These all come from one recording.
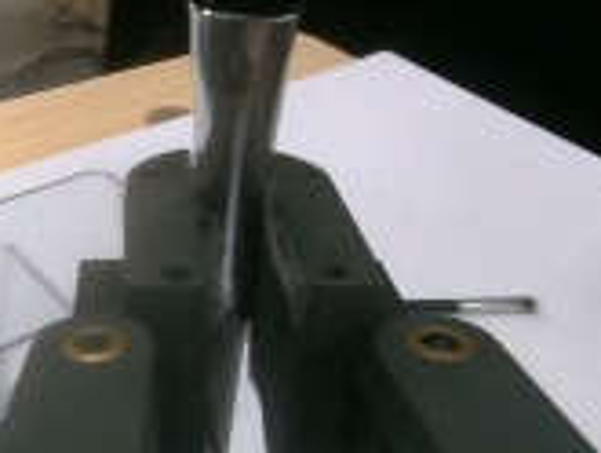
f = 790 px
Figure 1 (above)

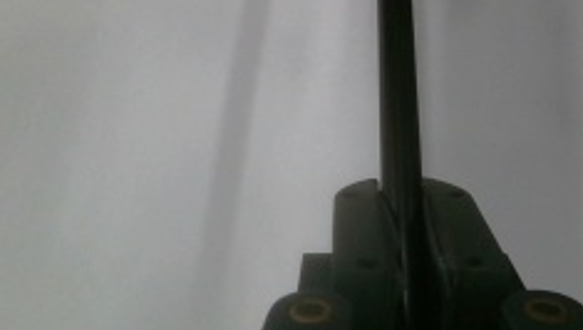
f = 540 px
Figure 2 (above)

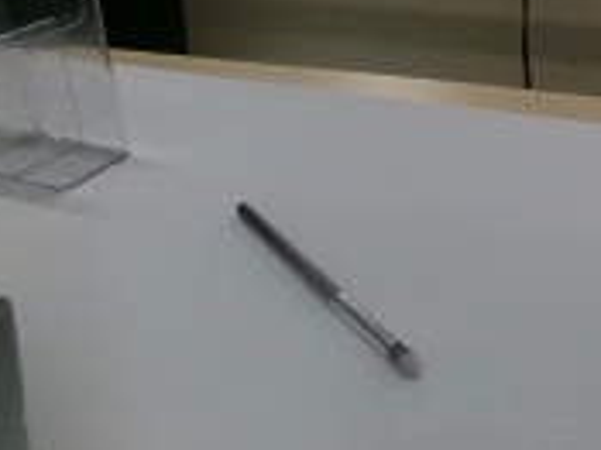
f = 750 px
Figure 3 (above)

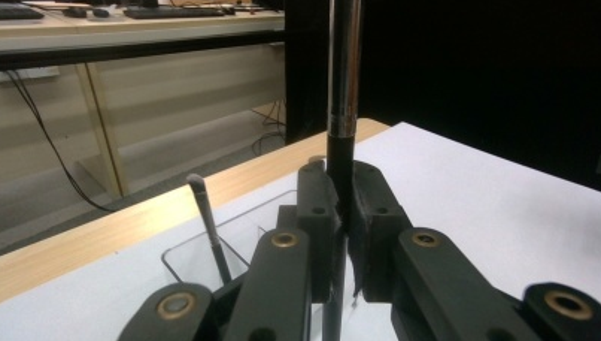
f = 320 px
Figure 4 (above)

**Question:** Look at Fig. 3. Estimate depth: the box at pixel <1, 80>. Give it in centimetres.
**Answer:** 40.4 cm

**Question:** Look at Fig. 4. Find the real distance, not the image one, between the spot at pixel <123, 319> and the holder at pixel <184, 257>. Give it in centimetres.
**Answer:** 11.8 cm

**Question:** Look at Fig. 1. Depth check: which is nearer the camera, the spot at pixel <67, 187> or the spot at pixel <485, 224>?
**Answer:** the spot at pixel <67, 187>

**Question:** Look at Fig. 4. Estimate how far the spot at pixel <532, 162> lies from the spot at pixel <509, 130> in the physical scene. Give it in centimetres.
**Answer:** 11.4 cm

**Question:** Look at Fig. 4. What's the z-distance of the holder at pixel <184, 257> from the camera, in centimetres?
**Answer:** 22.7 cm

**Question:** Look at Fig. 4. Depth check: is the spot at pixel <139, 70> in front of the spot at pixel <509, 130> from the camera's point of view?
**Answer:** no

